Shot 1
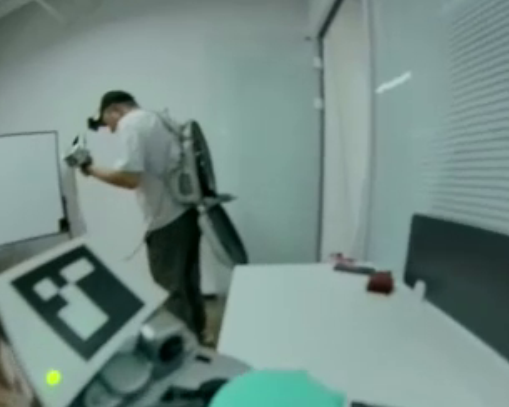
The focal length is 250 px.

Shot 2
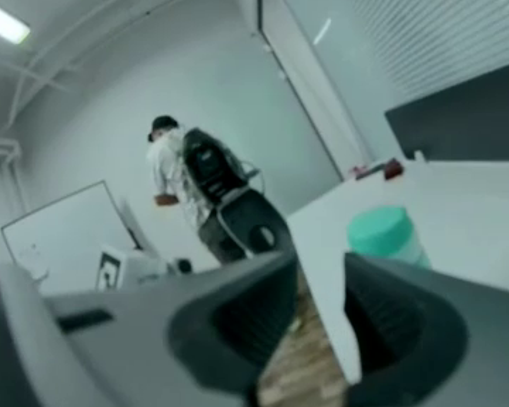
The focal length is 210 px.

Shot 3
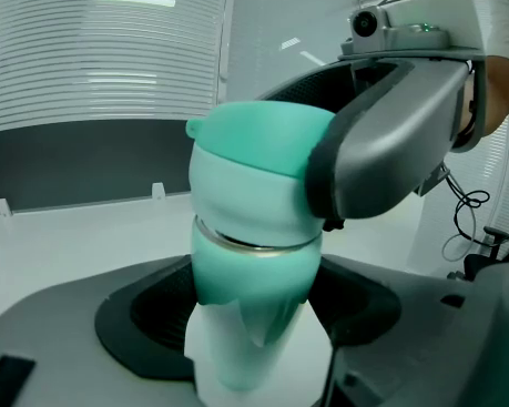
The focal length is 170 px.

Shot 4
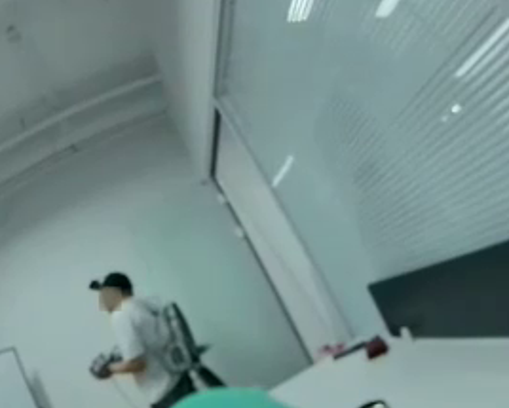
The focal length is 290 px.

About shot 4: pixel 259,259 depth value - 2.46 m.
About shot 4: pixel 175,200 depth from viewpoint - 2.57 m.
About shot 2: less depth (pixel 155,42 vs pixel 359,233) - Pixel 359,233.
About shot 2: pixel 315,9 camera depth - 0.73 m.
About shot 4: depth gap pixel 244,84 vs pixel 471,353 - 0.88 m.
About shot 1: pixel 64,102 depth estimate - 2.34 m.
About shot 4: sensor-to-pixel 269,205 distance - 2.65 m.
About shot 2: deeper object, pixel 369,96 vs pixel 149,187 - Pixel 149,187.
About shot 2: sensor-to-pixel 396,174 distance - 0.72 m.
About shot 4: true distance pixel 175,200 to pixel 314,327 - 1.84 m.
